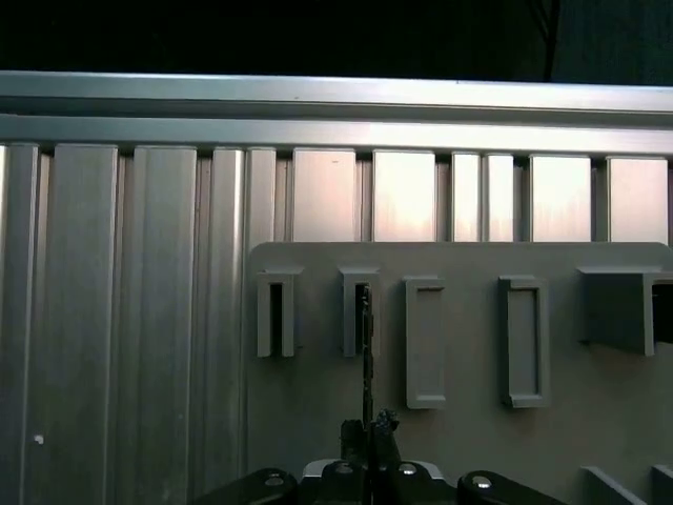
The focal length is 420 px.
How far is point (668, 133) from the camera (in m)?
0.21
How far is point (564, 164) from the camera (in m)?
0.21
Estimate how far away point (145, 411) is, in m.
0.20
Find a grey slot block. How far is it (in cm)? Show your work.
Position in the image: (424, 291)
Edge pixels: (424, 276), (427, 408)
Size in pixels = sqrt((427 - 424)**2 + (408 - 276)**2) = 132 px
Physical size ~ 5.9 cm
Distance from the camera = focal length * physical size / size in pixels = 420 * 5.9 / 132 = 18.8 cm
